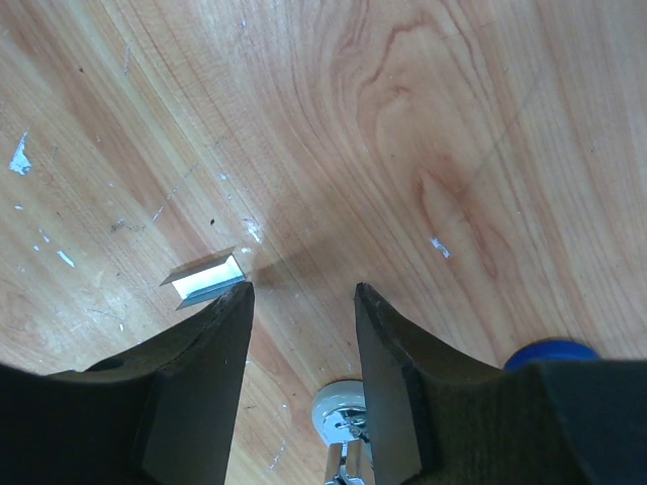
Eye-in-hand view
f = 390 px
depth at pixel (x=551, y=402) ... 3 cm
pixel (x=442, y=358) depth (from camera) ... 8 cm
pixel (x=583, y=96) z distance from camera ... 11 cm
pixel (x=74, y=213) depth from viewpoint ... 16 cm
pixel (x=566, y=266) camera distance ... 14 cm
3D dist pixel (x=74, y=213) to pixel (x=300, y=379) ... 12 cm
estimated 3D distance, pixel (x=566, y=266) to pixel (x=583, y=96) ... 6 cm
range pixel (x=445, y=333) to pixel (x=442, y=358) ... 8 cm
